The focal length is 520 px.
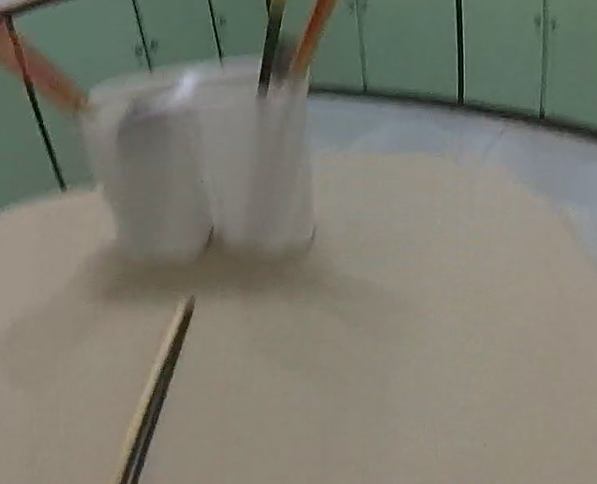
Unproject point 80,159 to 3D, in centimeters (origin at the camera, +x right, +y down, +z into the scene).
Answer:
(-75.3, -32.0, 171.4)

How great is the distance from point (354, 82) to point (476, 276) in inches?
90.21

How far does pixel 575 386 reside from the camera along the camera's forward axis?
0.23 meters

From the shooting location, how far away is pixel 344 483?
0.663 ft

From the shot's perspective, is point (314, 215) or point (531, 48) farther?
point (531, 48)

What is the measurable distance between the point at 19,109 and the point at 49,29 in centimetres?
29.2

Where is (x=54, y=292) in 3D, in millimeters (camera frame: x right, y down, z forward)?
(-181, 32, 356)

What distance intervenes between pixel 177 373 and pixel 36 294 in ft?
0.53

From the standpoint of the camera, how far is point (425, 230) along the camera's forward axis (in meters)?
0.37

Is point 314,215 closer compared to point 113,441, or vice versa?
point 113,441

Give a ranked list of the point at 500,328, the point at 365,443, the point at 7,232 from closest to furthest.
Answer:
1. the point at 365,443
2. the point at 500,328
3. the point at 7,232

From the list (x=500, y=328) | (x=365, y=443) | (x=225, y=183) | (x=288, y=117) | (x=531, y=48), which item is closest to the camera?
(x=365, y=443)

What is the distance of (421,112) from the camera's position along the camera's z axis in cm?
223.6

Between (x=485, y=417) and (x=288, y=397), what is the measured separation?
0.10 m

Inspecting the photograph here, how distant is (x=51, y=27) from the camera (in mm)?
1481

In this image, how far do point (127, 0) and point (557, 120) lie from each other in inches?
68.62

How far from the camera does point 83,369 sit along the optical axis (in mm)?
280

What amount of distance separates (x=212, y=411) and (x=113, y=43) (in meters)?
1.78

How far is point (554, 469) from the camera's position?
0.20m

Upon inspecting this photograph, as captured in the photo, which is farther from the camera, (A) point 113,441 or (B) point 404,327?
(B) point 404,327

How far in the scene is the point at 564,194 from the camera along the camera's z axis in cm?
150.9

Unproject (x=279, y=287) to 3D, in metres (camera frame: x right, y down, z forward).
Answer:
(-0.012, 0.029, 0.327)

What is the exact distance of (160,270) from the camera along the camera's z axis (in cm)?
36.0
